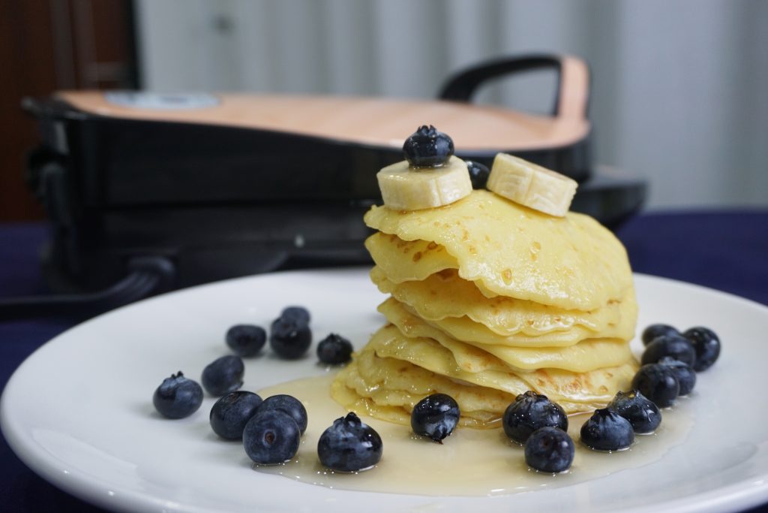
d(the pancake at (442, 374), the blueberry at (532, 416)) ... 3.6 cm
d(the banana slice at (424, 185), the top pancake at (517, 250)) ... 3.2 cm
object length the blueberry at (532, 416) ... 1.7 cm
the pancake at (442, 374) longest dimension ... 8.2 cm
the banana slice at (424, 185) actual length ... 2.6 cm
